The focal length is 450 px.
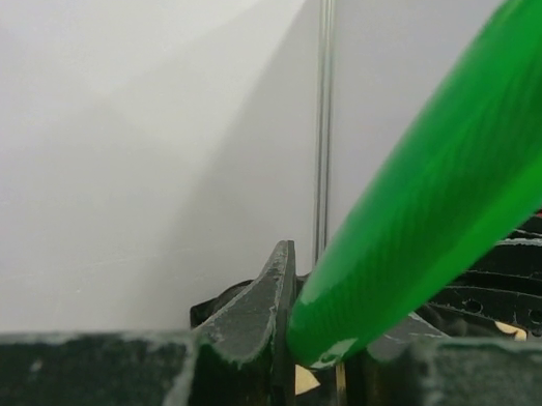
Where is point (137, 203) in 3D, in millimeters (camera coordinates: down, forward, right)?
(0, 814, -230)

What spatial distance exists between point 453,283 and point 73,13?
0.710 metres

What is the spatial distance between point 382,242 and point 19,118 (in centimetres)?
73.0

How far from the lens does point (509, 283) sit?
0.734ft

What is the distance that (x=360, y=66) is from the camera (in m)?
1.060

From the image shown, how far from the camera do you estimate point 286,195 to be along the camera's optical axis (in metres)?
1.074

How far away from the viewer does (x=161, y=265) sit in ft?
2.810

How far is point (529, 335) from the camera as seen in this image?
225 millimetres

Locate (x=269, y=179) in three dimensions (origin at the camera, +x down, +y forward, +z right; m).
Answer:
(-0.054, 1.034, 0.001)

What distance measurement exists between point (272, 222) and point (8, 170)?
53.4 cm

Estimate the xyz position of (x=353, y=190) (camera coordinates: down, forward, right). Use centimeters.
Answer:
(-3.2, 108.5, 20.5)

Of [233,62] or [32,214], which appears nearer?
[32,214]

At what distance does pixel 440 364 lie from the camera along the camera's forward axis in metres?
0.033

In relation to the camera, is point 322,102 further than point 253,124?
Yes

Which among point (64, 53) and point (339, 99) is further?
point (339, 99)

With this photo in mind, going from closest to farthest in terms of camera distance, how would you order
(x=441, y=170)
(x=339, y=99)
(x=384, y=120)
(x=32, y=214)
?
(x=441, y=170) → (x=32, y=214) → (x=384, y=120) → (x=339, y=99)

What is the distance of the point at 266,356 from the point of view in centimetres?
6.8

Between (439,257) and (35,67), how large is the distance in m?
0.752

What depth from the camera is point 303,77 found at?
108.3 cm

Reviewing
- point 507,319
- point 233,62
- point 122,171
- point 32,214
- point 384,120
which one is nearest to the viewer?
point 507,319

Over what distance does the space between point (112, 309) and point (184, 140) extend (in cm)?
32.6

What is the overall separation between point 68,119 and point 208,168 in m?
0.274

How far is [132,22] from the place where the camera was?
0.781m
